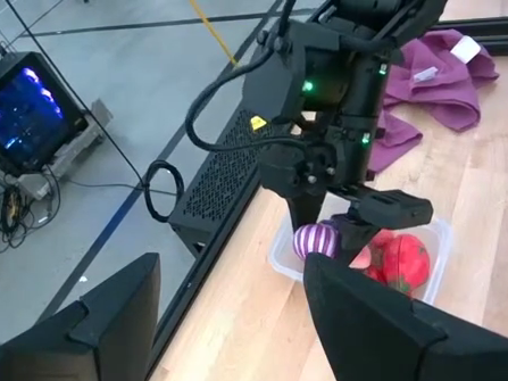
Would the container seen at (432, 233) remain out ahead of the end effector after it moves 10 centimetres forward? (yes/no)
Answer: yes
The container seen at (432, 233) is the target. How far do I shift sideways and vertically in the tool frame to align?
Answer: 23.5 centimetres right, 10.3 centimetres down
